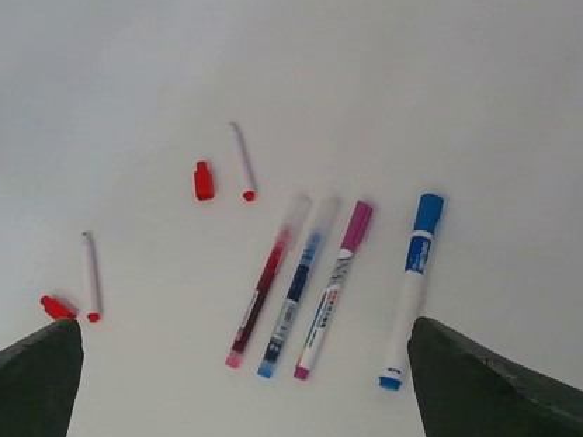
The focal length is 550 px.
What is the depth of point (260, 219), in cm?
44.0
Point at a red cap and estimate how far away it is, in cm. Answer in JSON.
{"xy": [205, 193], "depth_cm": 45.7}
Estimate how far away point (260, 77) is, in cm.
50.1
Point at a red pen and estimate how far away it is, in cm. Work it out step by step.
Pixel: (285, 236)
Edge pixels: (228, 365), (304, 197)
Size in the image = sqrt((304 - 228)^2 + (365 - 197)^2) = 184 px
Real size: about 14.5 cm
Distance from the camera = focal length * real size / size in the image = 550 * 14.5 / 184 = 43.3 cm
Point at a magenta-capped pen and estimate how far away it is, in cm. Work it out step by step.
Pixel: (361, 218)
Edge pixels: (301, 378), (367, 203)
Size in the image = sqrt((367 - 301)^2 + (378 - 203)^2) = 187 px
Real size: about 13.8 cm
Distance from the camera = focal length * real size / size in the image = 550 * 13.8 / 187 = 40.6 cm
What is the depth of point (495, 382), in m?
0.099
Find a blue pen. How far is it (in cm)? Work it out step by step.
Pixel: (329, 207)
Edge pixels: (262, 376), (333, 197)
Size in the image = sqrt((333 - 262)^2 + (376 - 197)^2) = 193 px
Real size: about 14.8 cm
Distance from the camera = focal length * real size / size in the image = 550 * 14.8 / 193 = 42.2 cm
